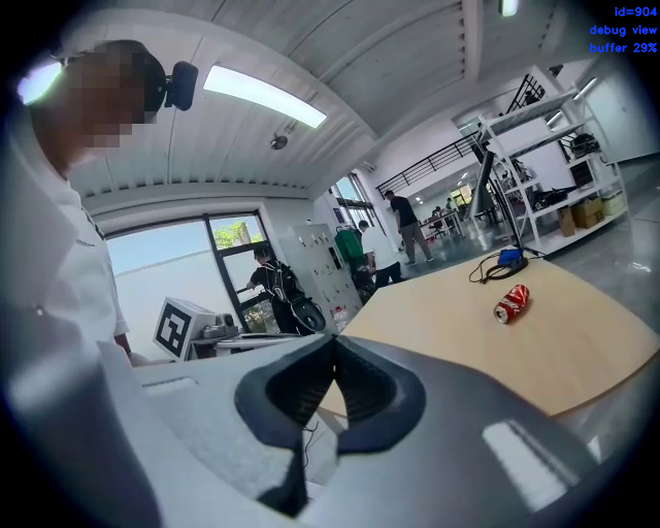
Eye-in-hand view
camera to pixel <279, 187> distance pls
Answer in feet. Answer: 9.2 ft
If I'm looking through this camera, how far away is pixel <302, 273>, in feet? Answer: 7.6 ft
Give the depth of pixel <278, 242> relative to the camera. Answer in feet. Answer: 8.1 ft
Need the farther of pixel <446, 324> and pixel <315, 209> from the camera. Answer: pixel <315, 209>
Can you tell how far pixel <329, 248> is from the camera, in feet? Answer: 9.0 ft
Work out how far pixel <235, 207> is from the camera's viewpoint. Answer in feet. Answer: 7.4 ft
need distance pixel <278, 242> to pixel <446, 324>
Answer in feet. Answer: 8.1 ft
